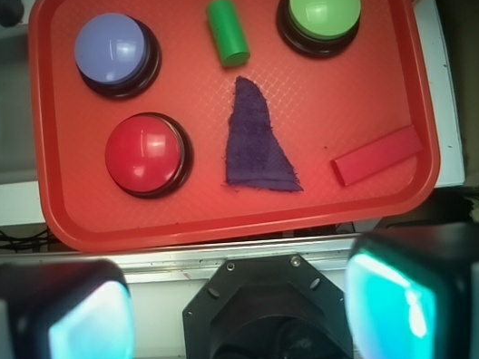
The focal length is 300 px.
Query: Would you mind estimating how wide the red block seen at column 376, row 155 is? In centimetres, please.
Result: about 3.0 centimetres
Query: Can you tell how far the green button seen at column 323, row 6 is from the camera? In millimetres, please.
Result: about 281 millimetres
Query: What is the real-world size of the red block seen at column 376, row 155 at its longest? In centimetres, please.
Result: about 9.3 centimetres
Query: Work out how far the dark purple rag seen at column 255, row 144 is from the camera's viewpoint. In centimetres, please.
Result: about 29.0 centimetres
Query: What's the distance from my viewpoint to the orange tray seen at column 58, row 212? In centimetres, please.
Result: about 29.6 centimetres
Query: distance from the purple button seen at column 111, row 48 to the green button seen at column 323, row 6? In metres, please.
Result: about 0.208 metres
